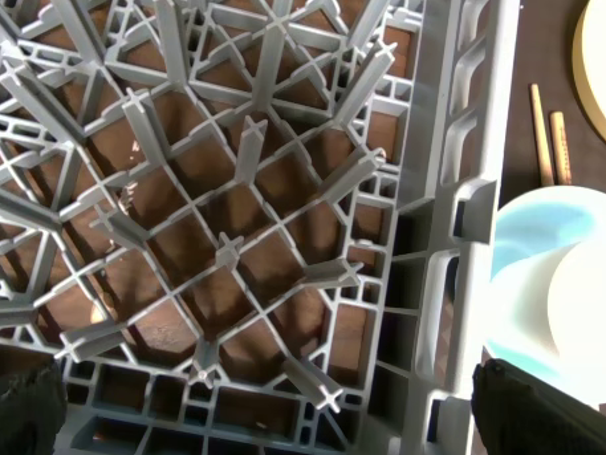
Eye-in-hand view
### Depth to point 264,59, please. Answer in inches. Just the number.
8.9

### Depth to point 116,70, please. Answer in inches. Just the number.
10.5

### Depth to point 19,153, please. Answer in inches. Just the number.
9.9

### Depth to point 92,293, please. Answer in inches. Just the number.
9.6

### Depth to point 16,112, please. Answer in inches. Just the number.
10.0

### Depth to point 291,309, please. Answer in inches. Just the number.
10.6

